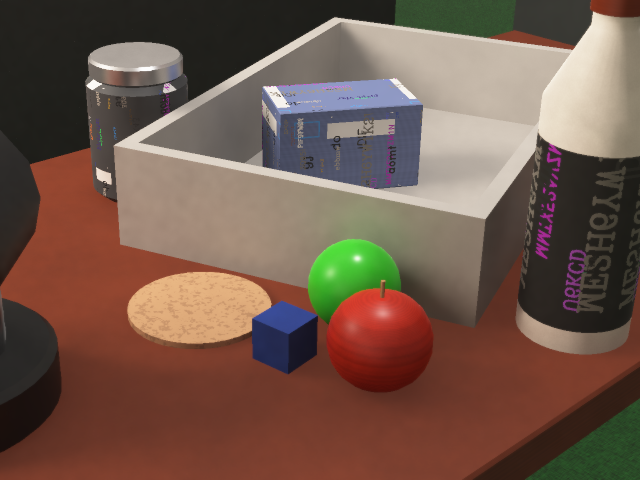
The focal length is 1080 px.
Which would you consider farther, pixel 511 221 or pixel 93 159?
pixel 93 159

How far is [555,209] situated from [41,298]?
327mm

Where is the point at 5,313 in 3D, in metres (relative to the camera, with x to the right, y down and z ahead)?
(-0.177, 0.041, 0.604)

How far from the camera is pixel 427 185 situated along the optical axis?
861 millimetres

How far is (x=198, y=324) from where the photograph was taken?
0.658 m

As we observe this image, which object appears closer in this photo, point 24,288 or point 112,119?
point 24,288

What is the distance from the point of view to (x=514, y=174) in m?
0.699

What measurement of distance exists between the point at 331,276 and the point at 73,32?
1.955 ft

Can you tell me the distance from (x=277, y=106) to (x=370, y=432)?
0.324 metres

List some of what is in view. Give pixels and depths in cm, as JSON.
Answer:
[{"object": "coaster", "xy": [197, 310], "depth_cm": 67.3}, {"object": "block", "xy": [284, 337], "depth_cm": 60.9}]

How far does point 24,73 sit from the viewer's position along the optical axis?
109.0 cm

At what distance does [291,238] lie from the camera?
2.294 feet

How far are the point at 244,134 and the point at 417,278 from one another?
0.879 feet

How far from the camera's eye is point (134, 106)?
0.780 metres

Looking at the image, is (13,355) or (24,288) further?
(24,288)

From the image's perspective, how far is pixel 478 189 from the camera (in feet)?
2.808

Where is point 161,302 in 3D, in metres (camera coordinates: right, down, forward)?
(-0.100, 0.040, 0.681)

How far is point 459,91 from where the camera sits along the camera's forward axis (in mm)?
1006
